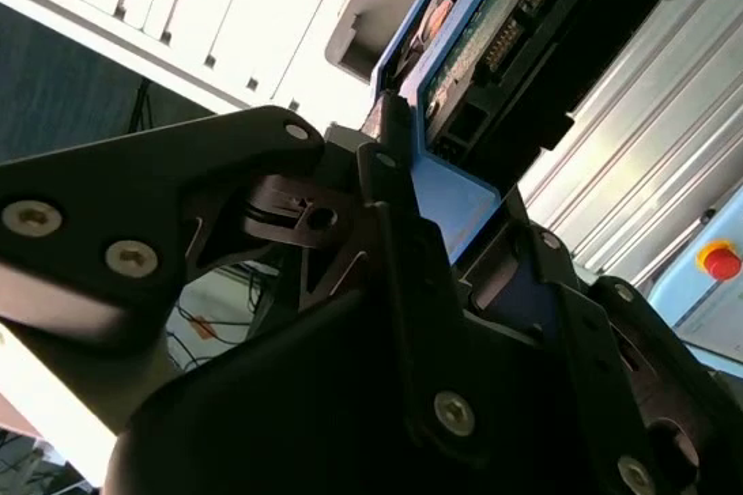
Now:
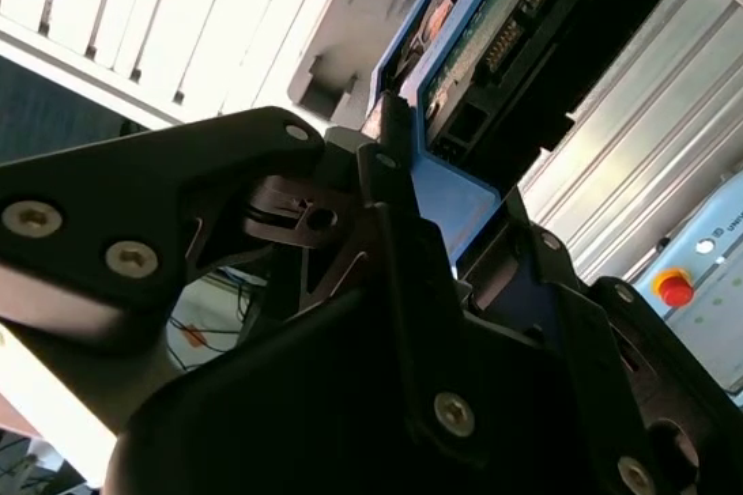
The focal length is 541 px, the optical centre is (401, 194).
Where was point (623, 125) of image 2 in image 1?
[671, 90]
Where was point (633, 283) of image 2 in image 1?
[676, 257]
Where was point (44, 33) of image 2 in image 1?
out of view
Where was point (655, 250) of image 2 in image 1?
[699, 222]
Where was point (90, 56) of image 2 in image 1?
[119, 16]
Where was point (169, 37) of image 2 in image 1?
out of view
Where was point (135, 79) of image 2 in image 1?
[165, 41]
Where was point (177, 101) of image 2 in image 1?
[208, 65]
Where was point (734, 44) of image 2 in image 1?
out of view
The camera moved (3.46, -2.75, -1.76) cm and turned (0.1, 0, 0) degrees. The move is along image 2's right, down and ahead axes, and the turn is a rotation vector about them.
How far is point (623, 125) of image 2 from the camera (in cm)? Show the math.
In image 1: (671, 90)
Lens distortion: small
With the camera's turn undone = (671, 90) rotated by (-0.1, 0, 0) degrees = (671, 91)
Shift in x = 671 - 623 = 48 px
Pixels from centre = 671 - 401 = 270 px
Depth = (focal length × move right - pixels from centre × move ahead) / shift = (541 × 3.46 - 270 × (-1.76)) / 48 = (1871.86 - (-475.2)) / 48 = 2347.06 / 48 = 48.9 cm
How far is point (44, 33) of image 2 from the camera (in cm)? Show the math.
In image 1: out of view, so can't triangulate
Depth ≈ 45.3 cm
